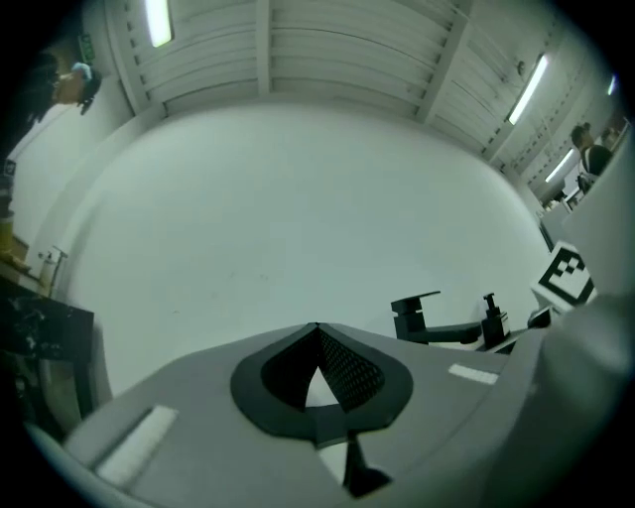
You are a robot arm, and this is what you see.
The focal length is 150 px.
Is the surface at (276, 195) nearer to the camera than the surface at (296, 155), or the other way round?
=> surface at (276, 195)
How far does the camera sit from the surface at (220, 144)? I need it in millimeters.
=> 529
Which is nearer in depth, the surface at (401, 286) or the surface at (420, 189)?
=> surface at (401, 286)
Estimate how far the surface at (401, 286) lies from the surface at (423, 268) in the physical scene. I need it in millimeters.
=> 95
How far off is the surface at (444, 263) from whoever took this picture? I need it in millimeters.
=> 366
